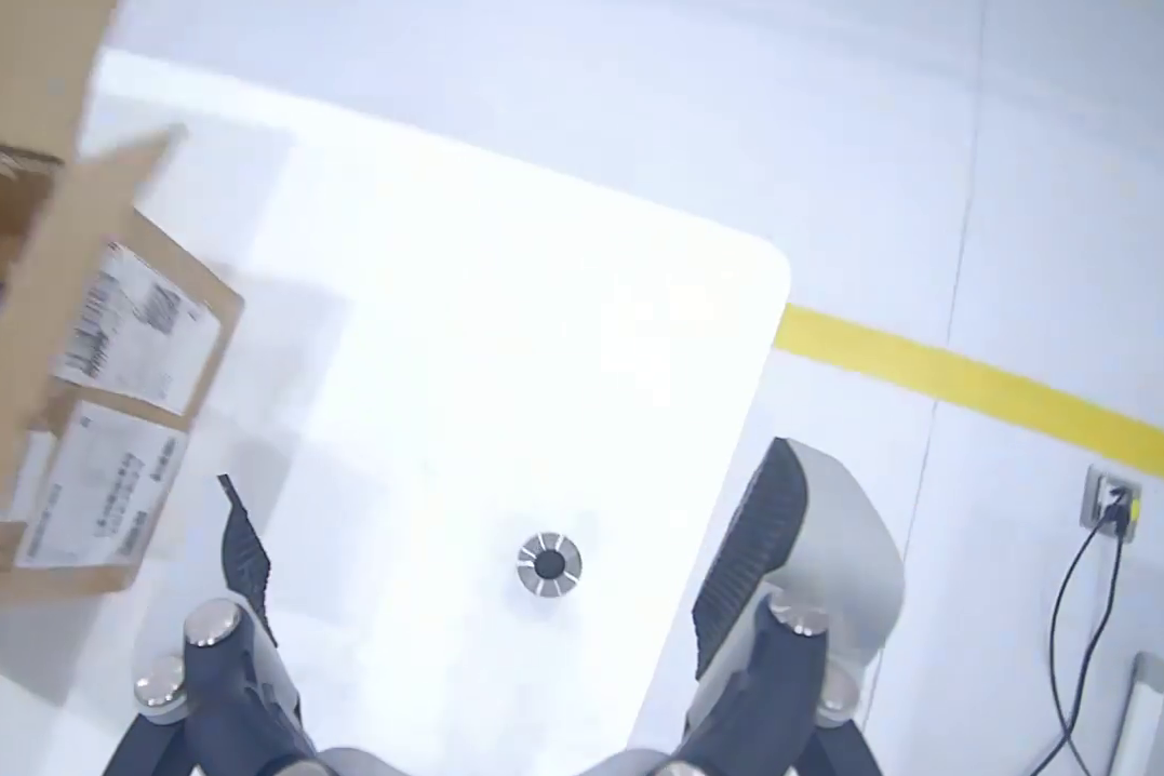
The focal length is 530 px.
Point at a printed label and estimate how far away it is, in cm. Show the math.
Position in the image: (139, 338)
Opposite edges: (120, 392), (167, 279)
Size in the image = sqrt((167 - 120)^2 + (392 - 279)^2) = 122 px
Real size ≈ 7.5 cm
Distance = focal length * real size / size in the image = 530 * 7.5 / 122 = 32.6 cm
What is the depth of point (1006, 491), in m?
0.887
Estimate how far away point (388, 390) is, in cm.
37.6
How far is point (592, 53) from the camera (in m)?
1.126
